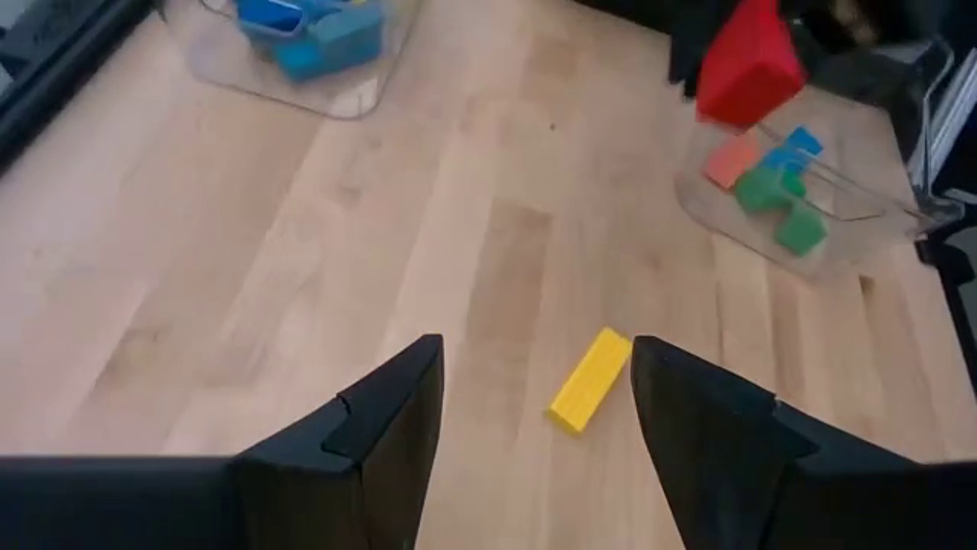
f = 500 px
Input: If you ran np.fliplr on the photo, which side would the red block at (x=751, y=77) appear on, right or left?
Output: Left
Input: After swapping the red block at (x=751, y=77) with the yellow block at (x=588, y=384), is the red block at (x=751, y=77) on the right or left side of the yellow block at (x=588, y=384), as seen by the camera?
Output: Left
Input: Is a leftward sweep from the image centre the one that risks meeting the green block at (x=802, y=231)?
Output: No
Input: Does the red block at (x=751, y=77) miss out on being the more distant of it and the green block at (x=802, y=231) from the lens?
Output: Yes
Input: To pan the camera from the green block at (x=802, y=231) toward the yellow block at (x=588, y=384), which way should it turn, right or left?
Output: Left
